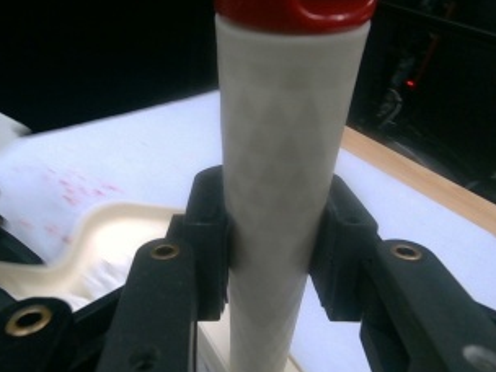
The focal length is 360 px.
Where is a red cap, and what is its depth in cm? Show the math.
Pixel: (281, 10)
Endpoints: (217, 11), (372, 11)
Size in the image = 372 - 217 = 155 px
Real size ≈ 2.4 cm
Depth = focal length · real size / size in the image = 360 · 2.4 / 155 = 5.6 cm
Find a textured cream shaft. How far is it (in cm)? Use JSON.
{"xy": [287, 74], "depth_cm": 5.7}
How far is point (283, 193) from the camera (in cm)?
7.2
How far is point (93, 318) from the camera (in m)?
0.07
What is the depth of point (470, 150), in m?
1.63
